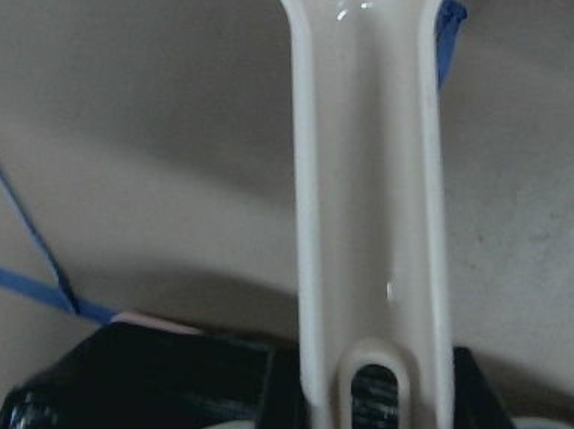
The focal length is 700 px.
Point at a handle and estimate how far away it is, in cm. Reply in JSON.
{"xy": [374, 295], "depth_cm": 14.9}
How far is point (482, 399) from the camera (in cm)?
12.9
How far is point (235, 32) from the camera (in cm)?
33.3
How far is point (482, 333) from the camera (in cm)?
34.7
